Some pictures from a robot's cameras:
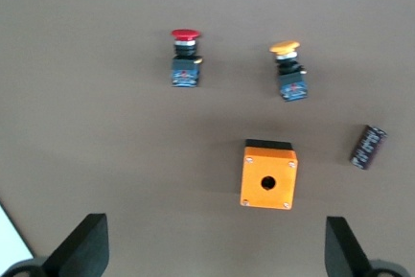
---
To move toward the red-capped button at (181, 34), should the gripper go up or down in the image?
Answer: up
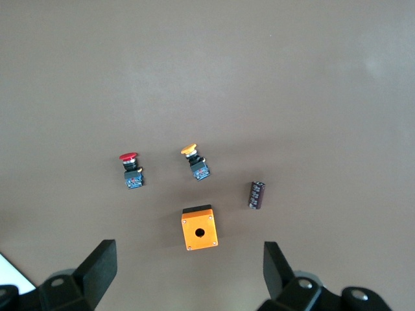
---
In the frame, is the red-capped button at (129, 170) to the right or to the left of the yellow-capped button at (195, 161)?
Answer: left
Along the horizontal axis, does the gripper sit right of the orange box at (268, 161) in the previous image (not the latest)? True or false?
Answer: false
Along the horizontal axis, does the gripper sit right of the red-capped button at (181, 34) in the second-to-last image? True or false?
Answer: true
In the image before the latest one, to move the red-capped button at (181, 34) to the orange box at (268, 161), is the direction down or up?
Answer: down
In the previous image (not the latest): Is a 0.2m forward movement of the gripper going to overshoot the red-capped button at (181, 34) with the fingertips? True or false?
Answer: false
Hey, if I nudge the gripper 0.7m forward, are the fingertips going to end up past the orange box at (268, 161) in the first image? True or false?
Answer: true
